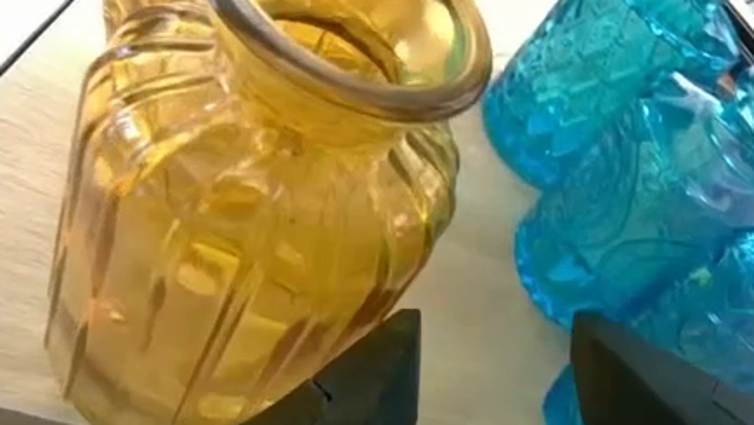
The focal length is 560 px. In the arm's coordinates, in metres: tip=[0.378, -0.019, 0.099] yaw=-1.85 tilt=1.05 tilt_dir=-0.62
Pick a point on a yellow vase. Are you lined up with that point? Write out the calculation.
Yellow vase: pixel (259, 212)
Where the gripper would land, going straight down: (371, 422)
Error right in the image: about -0.052 m
Error up in the image: about 0.003 m
Image right, in the arm's axes = (cos(yaw), sin(yaw)) = (cos(-1.85), sin(-1.85)) = (-0.276, -0.961)
Image up, in the arm's axes = (-sin(yaw), cos(yaw)) = (0.961, -0.276)
Move = error right * image right + error up * image up = -0.052 * (-0.276, -0.961) + 0.003 * (0.961, -0.276) = (0.017, 0.049) m
Target = tip + move = (0.378, -0.019) + (0.017, 0.049) = (0.395, 0.030) m
Length of the move = sqrt(0.017^2 + 0.049^2) = 0.052 m
Lined up (within 0.02 m)? 0.052 >= 0.02, so no
